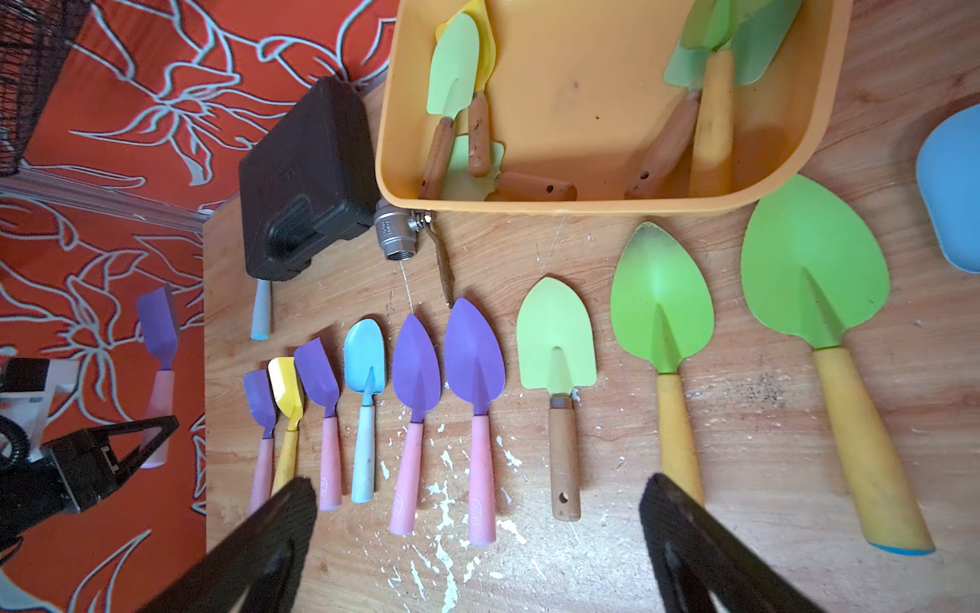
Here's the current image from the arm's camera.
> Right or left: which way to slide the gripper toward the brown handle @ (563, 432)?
The answer is right.
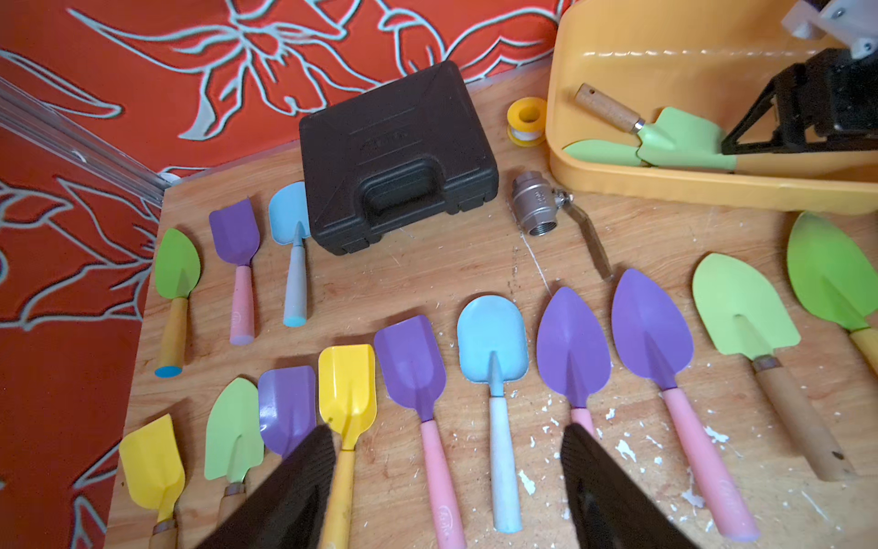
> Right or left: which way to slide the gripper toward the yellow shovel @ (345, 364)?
The answer is left.
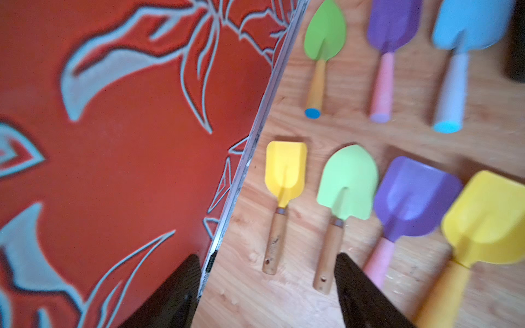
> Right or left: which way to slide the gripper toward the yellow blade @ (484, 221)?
The answer is right.
